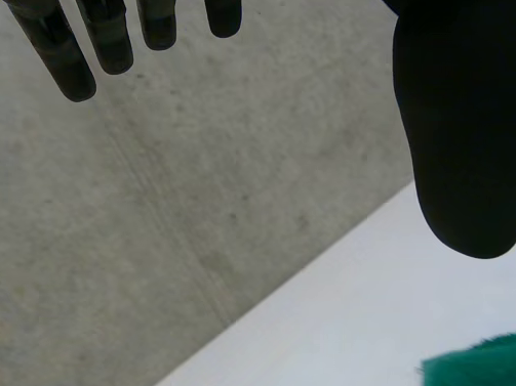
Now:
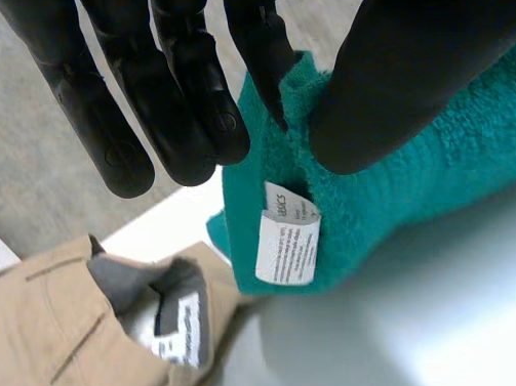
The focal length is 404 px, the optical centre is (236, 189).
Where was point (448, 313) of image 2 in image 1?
out of view
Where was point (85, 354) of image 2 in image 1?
out of view
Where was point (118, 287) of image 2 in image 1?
out of view
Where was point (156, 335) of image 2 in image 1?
out of view
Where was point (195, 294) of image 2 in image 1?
out of view
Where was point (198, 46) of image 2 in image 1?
moved
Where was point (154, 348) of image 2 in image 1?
out of view
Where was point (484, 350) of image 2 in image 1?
out of view
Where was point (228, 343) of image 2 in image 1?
out of view
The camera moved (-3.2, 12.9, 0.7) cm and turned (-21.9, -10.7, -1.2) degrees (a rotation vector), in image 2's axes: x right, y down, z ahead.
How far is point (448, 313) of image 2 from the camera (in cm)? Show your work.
Match in image 1: out of view, so can't triangulate
Depth by eye ≈ 20.8 cm
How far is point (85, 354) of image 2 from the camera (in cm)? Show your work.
Match in image 1: out of view, so can't triangulate
Depth by eye ≈ 23.7 cm
